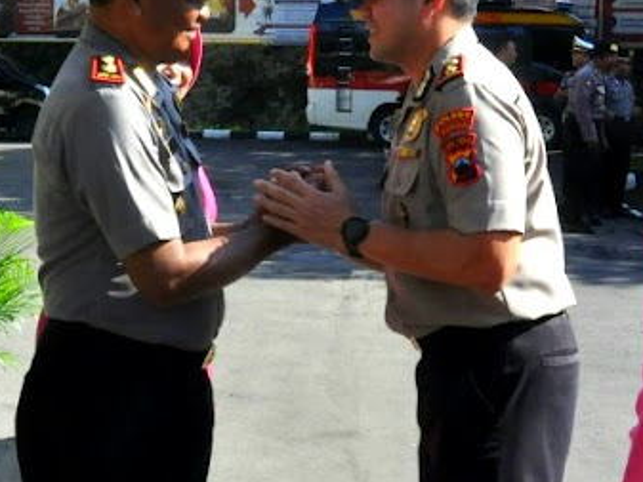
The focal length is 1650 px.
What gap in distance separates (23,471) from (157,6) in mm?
1010

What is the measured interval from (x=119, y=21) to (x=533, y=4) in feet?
78.7

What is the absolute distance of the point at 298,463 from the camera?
23.7 ft

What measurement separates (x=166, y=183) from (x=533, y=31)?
22264 millimetres

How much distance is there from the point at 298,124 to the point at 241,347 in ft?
67.4

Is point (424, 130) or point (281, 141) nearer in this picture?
point (424, 130)

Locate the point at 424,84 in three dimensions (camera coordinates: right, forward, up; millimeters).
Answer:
(219, 3502, 332)

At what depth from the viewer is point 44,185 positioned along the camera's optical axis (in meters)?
3.40

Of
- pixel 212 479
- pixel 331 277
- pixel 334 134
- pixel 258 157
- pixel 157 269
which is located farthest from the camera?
pixel 334 134

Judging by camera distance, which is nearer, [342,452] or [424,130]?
[424,130]

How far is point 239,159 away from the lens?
24.2 metres

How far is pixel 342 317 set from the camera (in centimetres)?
1102

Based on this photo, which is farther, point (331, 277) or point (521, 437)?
point (331, 277)

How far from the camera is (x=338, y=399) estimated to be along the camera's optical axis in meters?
8.50

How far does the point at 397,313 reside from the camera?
11.7 ft

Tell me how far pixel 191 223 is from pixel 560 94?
1697 centimetres

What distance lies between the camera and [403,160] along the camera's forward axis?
3.51 m

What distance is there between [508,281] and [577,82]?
1348 cm

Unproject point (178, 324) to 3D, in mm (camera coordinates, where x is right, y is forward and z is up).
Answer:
(-294, 3413, -173)

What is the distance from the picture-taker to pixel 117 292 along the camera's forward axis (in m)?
3.35

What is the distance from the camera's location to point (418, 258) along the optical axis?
333cm

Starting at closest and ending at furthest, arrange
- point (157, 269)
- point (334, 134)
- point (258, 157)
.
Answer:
point (157, 269)
point (258, 157)
point (334, 134)

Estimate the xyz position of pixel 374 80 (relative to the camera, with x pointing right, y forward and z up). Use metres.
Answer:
(0.83, 25.49, 2.47)
